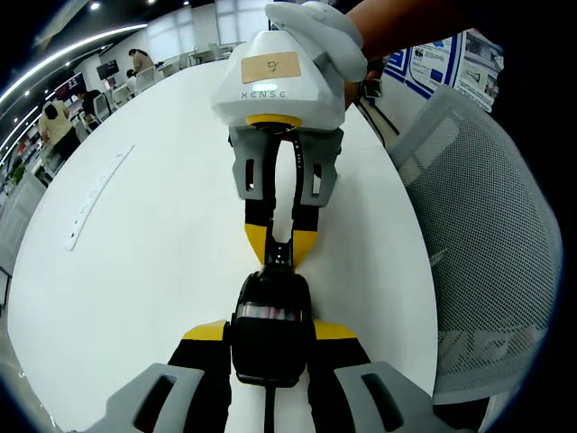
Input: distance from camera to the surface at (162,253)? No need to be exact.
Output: 8 inches from the camera.
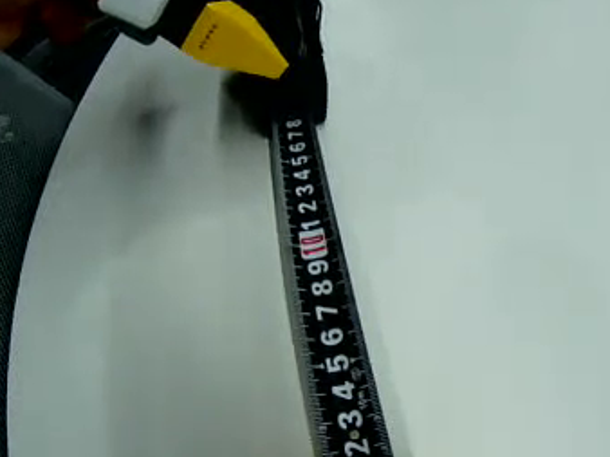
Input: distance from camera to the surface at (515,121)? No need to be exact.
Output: 8 inches from the camera.
